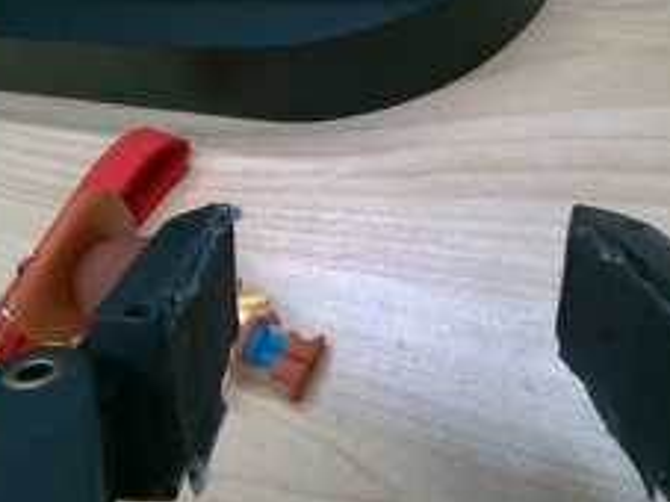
Can you tell if the figure keychain near [275, 358] is more than 0.062 m away from the camera? Format: JSON
=> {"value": true}
If you stretched a string from the spot at [323, 299] straight to the spot at [426, 335], how long would it be in meters? No need to be exact. Format: JSON
=> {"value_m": 0.03}
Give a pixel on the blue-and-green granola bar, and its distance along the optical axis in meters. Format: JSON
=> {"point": null, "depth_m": null}
distance from camera to the spot at [358, 202] in meters? No need to be exact. Format: JSON
=> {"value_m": 0.17}
